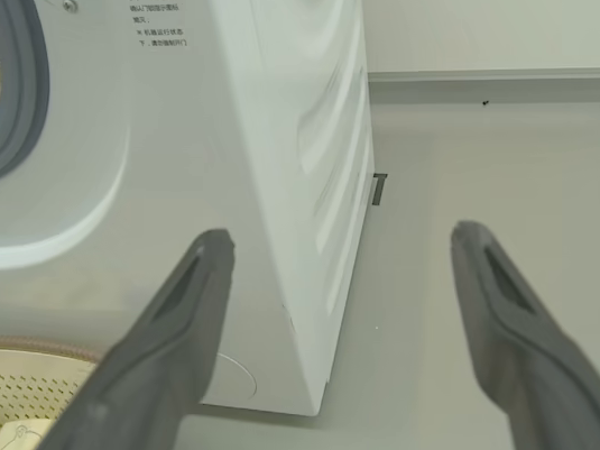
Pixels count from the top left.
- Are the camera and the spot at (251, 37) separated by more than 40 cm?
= Nope.
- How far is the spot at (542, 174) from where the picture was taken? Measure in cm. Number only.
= 82.8
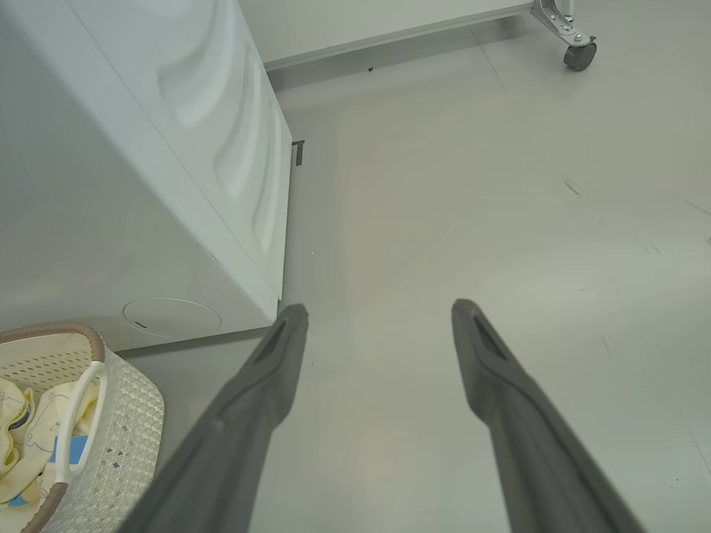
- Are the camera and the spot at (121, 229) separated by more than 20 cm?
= Yep.
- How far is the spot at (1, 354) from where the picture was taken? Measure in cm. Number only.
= 45.3
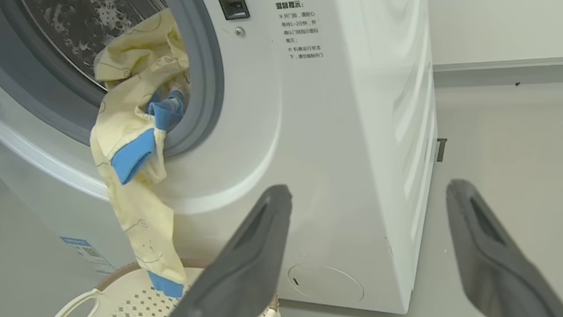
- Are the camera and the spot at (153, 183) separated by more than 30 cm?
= Yep.
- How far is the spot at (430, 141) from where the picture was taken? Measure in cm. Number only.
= 71.4
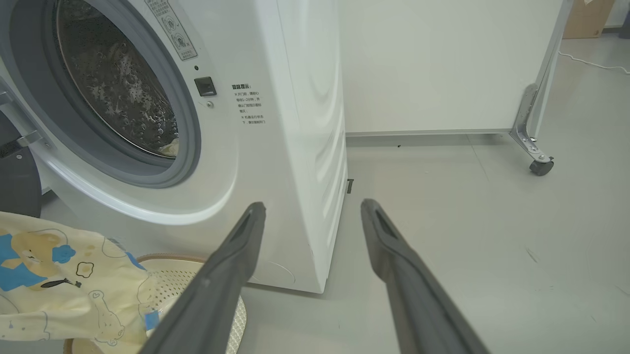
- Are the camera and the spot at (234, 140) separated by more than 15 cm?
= Yep.
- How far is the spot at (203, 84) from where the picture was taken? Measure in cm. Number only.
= 29.0
